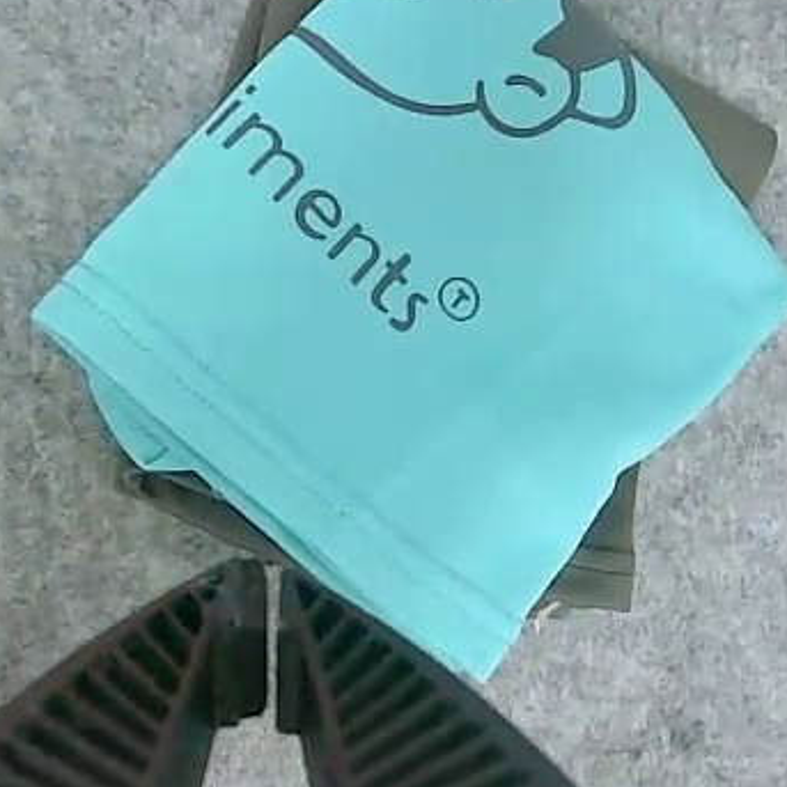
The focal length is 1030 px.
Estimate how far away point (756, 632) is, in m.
0.35
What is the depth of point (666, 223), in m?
0.29
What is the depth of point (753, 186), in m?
0.31
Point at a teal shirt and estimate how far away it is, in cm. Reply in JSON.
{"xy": [437, 262], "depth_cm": 27.2}
